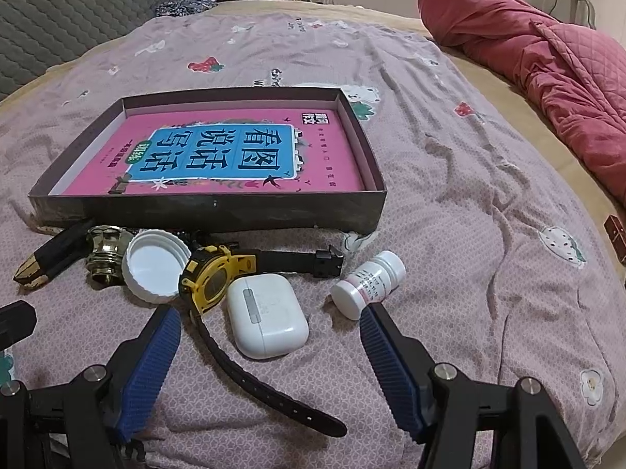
Of the two upright gridlines in a rule-of-thirds overlay, which one, right or left, is closer to the yellow-and-black wristwatch? left
To crop the yellow-and-black wristwatch out of this picture while leaving the small white pill bottle at [369, 278] in, which edge, left or right, should the crop come from? left
Would the small white pill bottle at [369, 278] have to shift right in the image to move horizontally toward the white screw cap at [154, 265]? no
